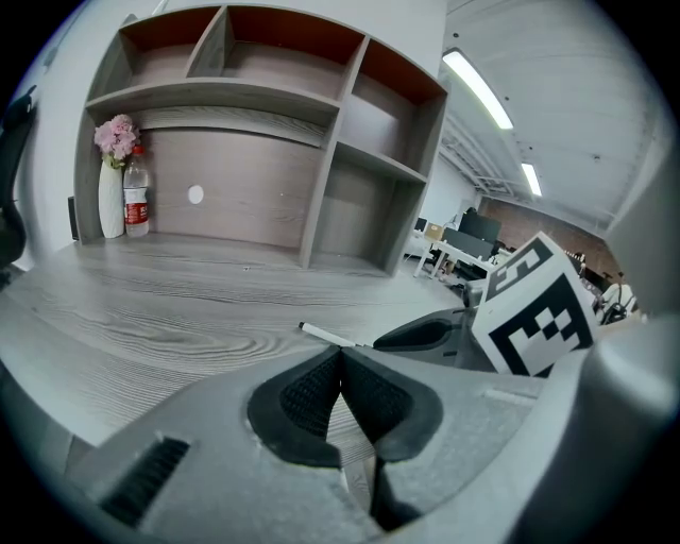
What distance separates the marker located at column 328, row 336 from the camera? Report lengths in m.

around 0.195m

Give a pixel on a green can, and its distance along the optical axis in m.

no green can in view

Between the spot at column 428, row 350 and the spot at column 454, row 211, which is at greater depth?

the spot at column 454, row 211

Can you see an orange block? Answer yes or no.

no

